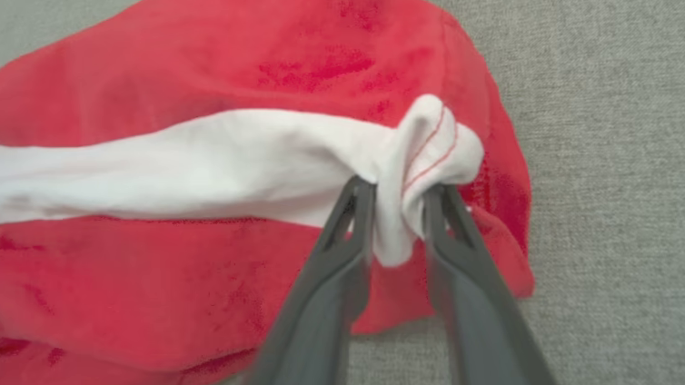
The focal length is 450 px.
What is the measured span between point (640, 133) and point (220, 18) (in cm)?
13.6

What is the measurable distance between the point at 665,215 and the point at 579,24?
79 millimetres

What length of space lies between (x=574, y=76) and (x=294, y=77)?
3.93 inches

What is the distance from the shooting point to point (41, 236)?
145mm

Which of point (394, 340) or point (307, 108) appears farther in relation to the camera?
point (394, 340)

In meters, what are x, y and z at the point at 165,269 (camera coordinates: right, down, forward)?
(-0.049, 0.021, 0.132)

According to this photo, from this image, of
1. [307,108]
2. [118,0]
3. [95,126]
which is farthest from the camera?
[118,0]

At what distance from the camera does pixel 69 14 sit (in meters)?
0.316

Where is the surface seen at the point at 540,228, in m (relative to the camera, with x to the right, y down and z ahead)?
(0.061, 0.011, 0.135)

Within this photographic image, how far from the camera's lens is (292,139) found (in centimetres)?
11.0

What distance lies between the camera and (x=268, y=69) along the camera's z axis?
122 millimetres

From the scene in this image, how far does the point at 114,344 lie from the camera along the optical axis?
0.448 feet

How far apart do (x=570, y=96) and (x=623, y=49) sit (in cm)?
2.7

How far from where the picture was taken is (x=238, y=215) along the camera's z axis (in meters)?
0.126

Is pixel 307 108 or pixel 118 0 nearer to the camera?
pixel 307 108

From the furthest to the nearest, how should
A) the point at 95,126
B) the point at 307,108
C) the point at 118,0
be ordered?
the point at 118,0 > the point at 95,126 > the point at 307,108

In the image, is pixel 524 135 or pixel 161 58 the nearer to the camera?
pixel 161 58

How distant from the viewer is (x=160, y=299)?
0.438 feet

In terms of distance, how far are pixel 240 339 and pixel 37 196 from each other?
0.074 meters

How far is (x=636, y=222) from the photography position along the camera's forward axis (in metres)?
0.125

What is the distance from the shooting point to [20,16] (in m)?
0.350

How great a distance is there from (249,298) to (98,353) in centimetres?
4.7

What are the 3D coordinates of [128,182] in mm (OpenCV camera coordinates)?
(-59, -3, 129)
